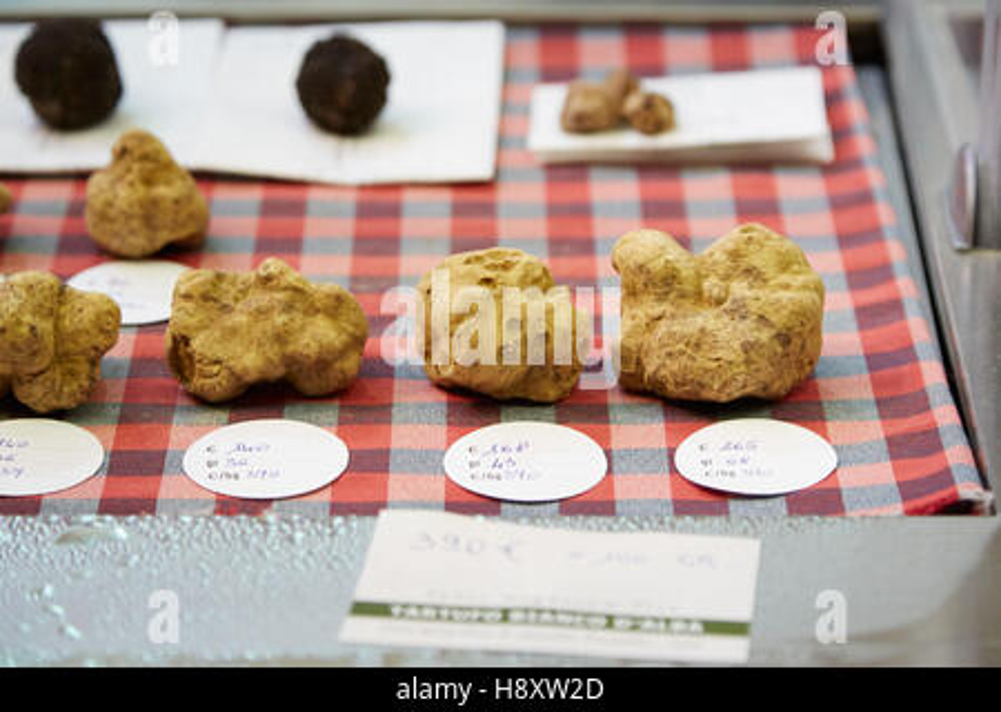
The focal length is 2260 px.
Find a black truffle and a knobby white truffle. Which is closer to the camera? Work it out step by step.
Black truffle: at (70, 72), depth ≈ 77.7 cm
Knobby white truffle: at (717, 314), depth ≈ 65.0 cm
Compare the depths: 65.0 < 77.7
Closer: knobby white truffle
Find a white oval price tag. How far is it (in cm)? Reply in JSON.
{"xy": [265, 459], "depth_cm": 62.9}
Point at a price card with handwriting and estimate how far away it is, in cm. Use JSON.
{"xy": [554, 590], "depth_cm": 56.0}
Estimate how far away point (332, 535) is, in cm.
57.7
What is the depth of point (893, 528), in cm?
58.1
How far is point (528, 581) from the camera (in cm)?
56.3
